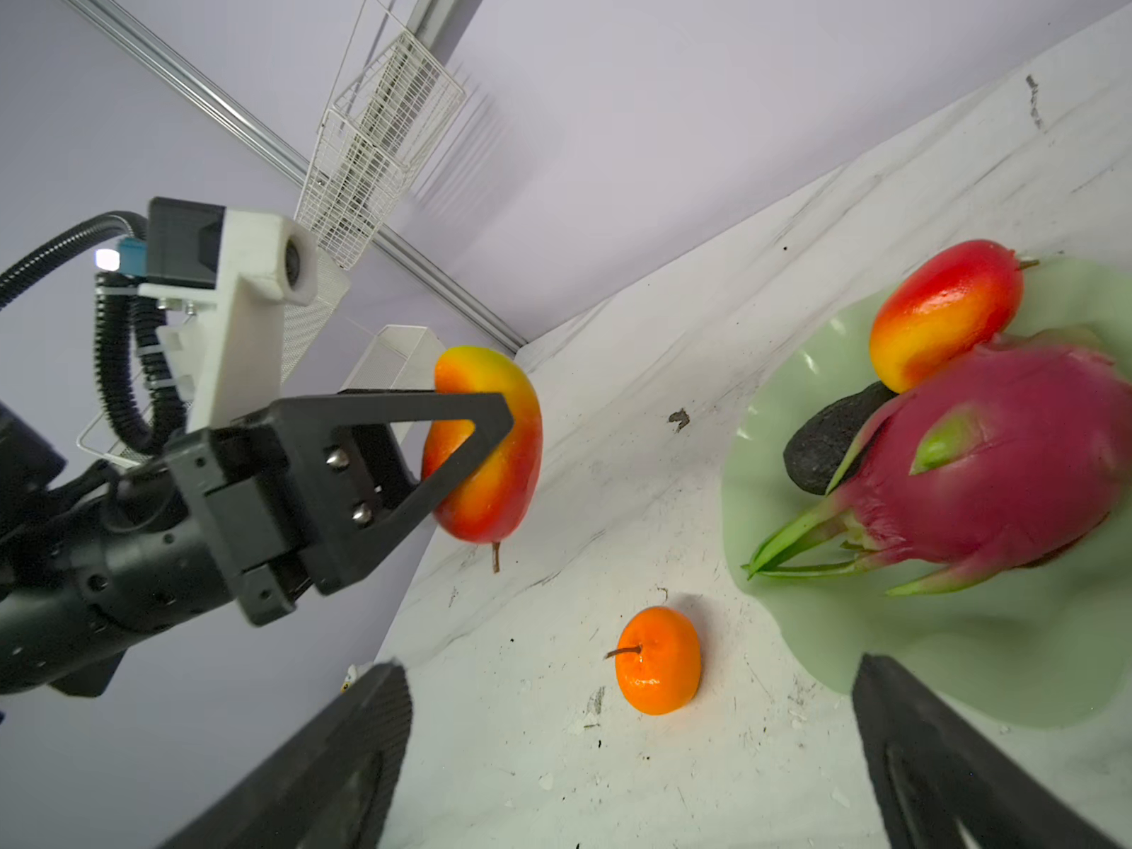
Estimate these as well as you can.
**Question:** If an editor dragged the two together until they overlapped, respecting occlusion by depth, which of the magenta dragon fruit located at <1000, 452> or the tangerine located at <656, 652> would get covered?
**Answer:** The tangerine.

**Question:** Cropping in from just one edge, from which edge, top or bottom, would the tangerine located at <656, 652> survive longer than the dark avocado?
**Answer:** Top.

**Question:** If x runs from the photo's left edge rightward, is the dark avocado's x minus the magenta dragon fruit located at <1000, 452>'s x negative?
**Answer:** Yes.

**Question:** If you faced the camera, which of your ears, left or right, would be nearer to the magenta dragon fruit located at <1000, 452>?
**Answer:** Left.

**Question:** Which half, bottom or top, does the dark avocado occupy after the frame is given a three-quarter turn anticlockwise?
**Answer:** Bottom.

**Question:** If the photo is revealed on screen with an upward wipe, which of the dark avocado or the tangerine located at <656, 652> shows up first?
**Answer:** The tangerine.

